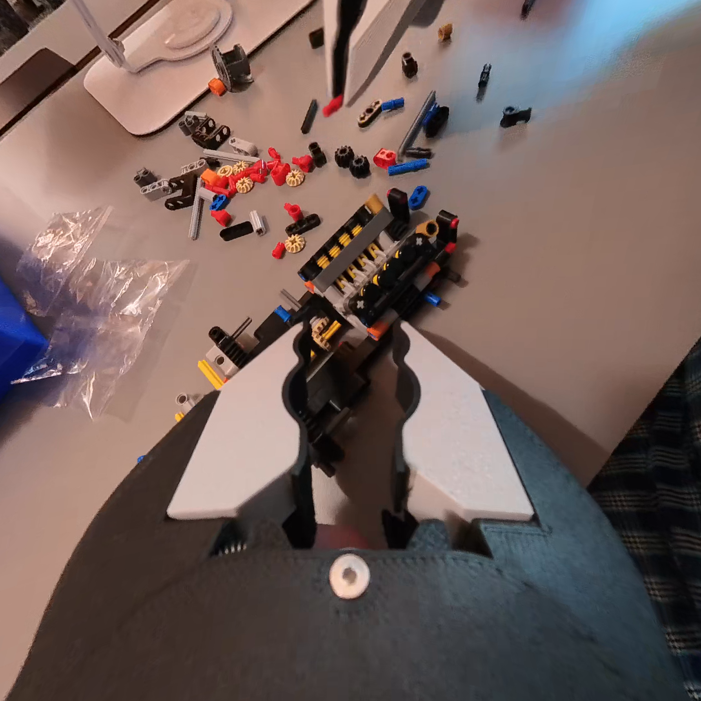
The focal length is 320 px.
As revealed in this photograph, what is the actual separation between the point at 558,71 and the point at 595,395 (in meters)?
0.207

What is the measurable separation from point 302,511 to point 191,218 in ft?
0.710

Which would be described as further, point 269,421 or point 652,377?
point 652,377

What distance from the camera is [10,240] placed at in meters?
0.277

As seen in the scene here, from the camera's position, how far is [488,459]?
71mm

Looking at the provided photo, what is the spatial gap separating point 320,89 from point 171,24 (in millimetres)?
203

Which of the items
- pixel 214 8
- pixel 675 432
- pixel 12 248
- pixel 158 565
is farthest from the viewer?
pixel 214 8

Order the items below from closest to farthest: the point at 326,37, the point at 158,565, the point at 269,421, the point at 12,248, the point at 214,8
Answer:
the point at 158,565 < the point at 269,421 < the point at 326,37 < the point at 12,248 < the point at 214,8

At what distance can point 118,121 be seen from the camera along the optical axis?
29.6 cm

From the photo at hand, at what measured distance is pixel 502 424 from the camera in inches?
3.17

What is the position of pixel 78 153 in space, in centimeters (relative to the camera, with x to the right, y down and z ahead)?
(-25.3, -18.1, 30.0)

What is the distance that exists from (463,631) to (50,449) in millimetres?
252

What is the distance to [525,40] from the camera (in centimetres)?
22.0

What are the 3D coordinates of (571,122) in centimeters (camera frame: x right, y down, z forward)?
(13.0, -13.3, 18.9)

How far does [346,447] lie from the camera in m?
0.155

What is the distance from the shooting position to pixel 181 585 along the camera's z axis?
0.047 m

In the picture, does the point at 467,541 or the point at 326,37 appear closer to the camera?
the point at 467,541

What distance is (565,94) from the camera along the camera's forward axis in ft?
0.647

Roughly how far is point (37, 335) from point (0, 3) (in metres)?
2.890

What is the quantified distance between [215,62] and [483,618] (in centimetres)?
37.9

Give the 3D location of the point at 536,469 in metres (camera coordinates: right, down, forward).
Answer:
(0.041, 0.027, 0.069)

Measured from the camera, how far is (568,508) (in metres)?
0.062
